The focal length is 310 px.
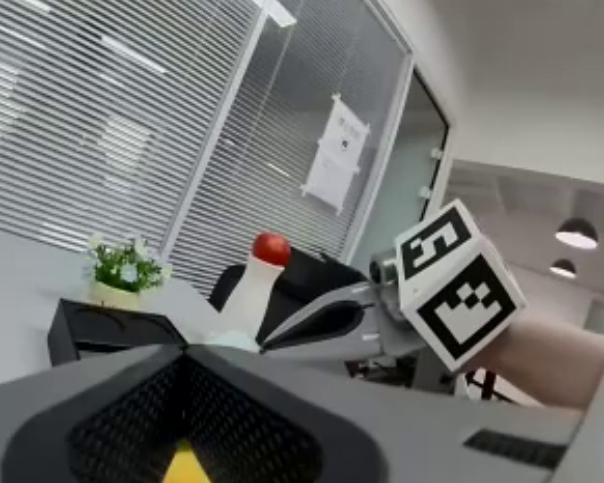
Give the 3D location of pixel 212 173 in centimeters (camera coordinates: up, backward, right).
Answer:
(25.0, -109.9, -31.8)

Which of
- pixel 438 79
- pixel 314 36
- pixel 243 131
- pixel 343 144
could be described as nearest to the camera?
pixel 243 131

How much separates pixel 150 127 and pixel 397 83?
1613mm

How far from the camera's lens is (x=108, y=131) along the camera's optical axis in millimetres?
777

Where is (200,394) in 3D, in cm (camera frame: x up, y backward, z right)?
(-5.0, -9.4, -2.9)

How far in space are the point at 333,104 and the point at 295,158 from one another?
1.167ft

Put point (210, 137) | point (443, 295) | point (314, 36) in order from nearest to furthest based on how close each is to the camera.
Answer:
point (443, 295) → point (210, 137) → point (314, 36)

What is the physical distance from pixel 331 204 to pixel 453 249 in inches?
58.37

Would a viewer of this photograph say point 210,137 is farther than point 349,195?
No

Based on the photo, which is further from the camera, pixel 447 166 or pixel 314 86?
pixel 447 166

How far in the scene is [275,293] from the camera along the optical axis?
107.7cm

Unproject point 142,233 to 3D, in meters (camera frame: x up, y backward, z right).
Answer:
(0.016, -0.965, -0.531)

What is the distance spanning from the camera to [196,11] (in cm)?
85.1

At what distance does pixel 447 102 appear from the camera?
2378 millimetres

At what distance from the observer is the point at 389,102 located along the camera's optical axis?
1.86 meters

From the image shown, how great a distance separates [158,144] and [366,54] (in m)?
1.28

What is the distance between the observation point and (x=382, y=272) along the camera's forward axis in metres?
0.26

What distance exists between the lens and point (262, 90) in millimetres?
1154

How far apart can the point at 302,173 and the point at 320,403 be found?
4.647 feet

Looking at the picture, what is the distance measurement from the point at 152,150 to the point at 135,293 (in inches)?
21.24

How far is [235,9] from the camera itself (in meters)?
0.96

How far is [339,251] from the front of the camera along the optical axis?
1889 millimetres
